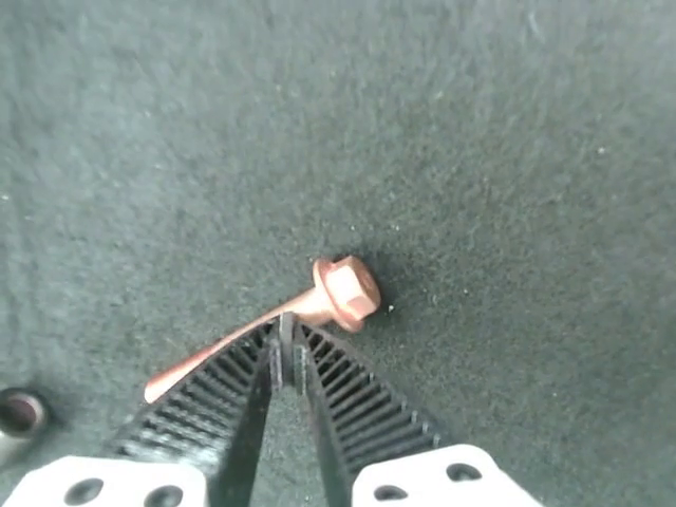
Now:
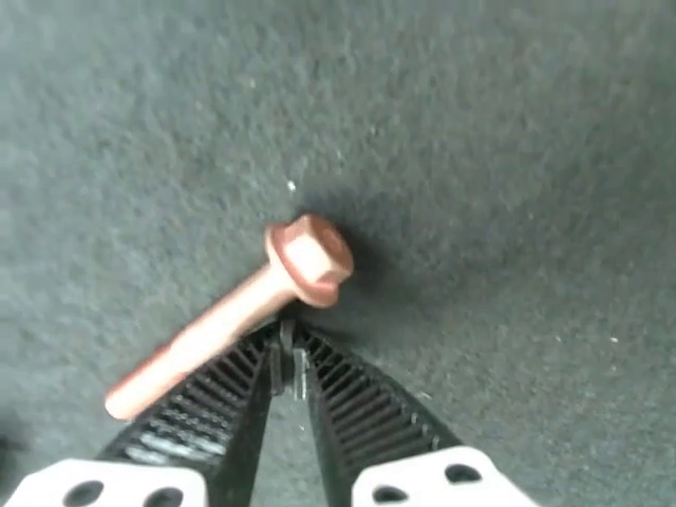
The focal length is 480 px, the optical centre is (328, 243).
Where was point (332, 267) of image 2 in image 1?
moved
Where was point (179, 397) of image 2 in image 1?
on the gripper
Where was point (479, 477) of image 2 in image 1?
on the gripper
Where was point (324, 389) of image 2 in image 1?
on the gripper
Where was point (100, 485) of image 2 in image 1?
on the gripper
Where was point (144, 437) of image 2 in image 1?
on the gripper
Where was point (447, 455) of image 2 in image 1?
on the gripper
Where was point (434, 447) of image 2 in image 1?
on the gripper
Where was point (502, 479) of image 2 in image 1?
on the gripper
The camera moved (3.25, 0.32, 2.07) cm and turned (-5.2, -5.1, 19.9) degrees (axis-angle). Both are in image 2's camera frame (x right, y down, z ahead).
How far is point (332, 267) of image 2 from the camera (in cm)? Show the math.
Same point in image 1: it moved, so can't triangulate
Depth by eye ≈ 11.1 cm
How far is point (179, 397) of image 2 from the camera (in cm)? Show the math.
Same point in image 1: it moves with the camera, so can't triangulate
Depth by eye ≈ 9.4 cm
